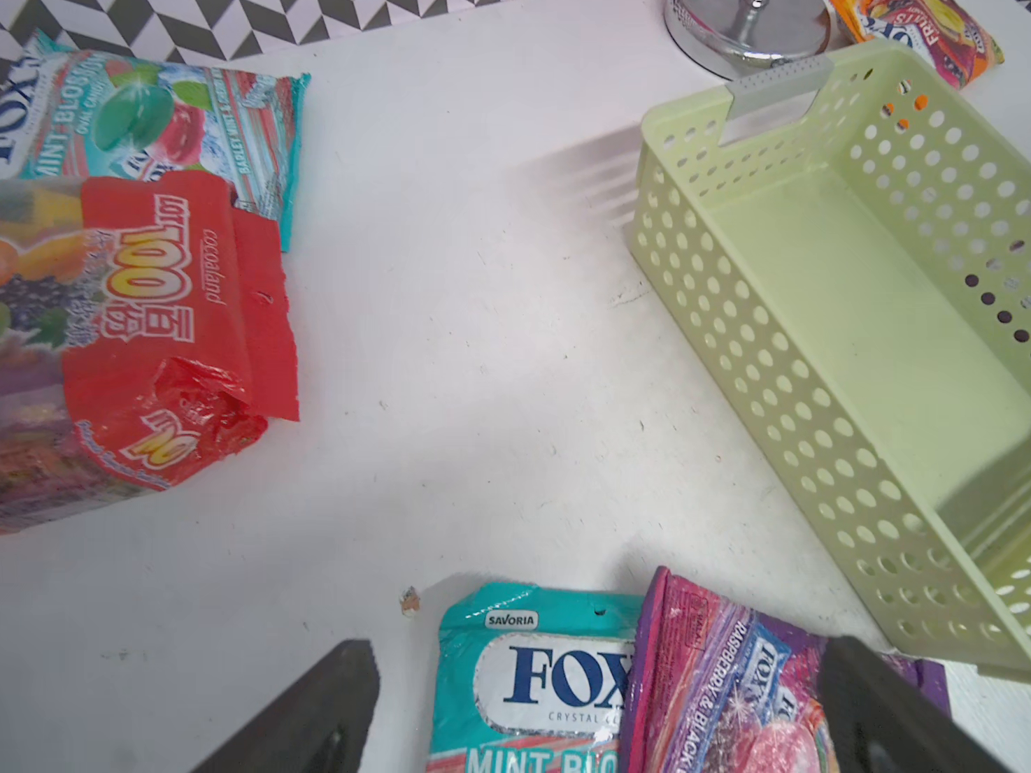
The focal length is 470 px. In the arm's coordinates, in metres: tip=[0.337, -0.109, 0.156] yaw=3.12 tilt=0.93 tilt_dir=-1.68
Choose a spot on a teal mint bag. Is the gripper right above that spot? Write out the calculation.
Teal mint bag: pixel (537, 648)
Where the gripper would land: (536, 633)
Offset right in the picture ≈ 0.000 m
Offset up in the picture ≈ -0.006 m
Picture right, in the arm's axes = (cos(yaw), sin(yaw)) = (cos(3.12), sin(3.12)) = (-1.000, 0.022)
Picture up, in the arm's axes = (-sin(yaw), cos(yaw)) = (-0.022, -1.000)
Move = offset right × picture right + offset up × picture up = 0.000 × (-1.000, 0.022) + (-0.006) × (-0.022, -1.000) = (0.000, 0.006) m
New position = tip + move = (0.337, -0.109) + (0.000, 0.006) = (0.337, -0.103) m
Distance to move = √(0.000² + 0.006²) = 0.006 m
Lined up (within 0.02 m)? 0.006 < 0.02, so yes
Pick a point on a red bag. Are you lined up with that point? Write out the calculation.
Red bag: pixel (80, 351)
Where the gripper would land: (536, 633)
Offset right in the picture ≈ -0.190 m
Offset up in the picture ≈ 0.097 m
Picture right, in the arm's axes = (cos(yaw), sin(yaw)) = (cos(3.12), sin(3.12)) = (-1.000, 0.022)
Picture up, in the arm's axes = (-sin(yaw), cos(yaw)) = (-0.022, -1.000)
Move = offset right × picture right + offset up × picture up = -0.190 × (-1.000, 0.022) + 0.097 × (-0.022, -1.000) = (0.188, -0.101) m
New position = tip + move = (0.337, -0.109) + (0.188, -0.101) = (0.525, -0.210) m
Distance to move = √(0.188² + (-0.101)²) = 0.213 m
Lined up (within 0.02 m)? 0.213 ≥ 0.02, so no
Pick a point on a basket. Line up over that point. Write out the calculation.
Basket: pixel (957, 369)
Where the gripper would land: (536, 633)
Offset right in the picture ≈ 0.273 m
Offset up in the picture ≈ 0.144 m
Picture right, in the arm's axes = (cos(yaw), sin(yaw)) = (cos(3.12), sin(3.12)) = (-1.000, 0.022)
Picture up, in the arm's axes = (-sin(yaw), cos(yaw)) = (-0.022, -1.000)
Move = offset right × picture right + offset up × picture up = 0.273 × (-1.000, 0.022) + 0.144 × (-0.022, -1.000) = (-0.276, -0.138) m
New position = tip + move = (0.337, -0.109) + (-0.276, -0.138) = (0.061, -0.247) m
Distance to move = √((-0.276)² + (-0.138)²) = 0.309 m
Already lined up (within 0.02 m)? 0.309 ≥ 0.02, so no
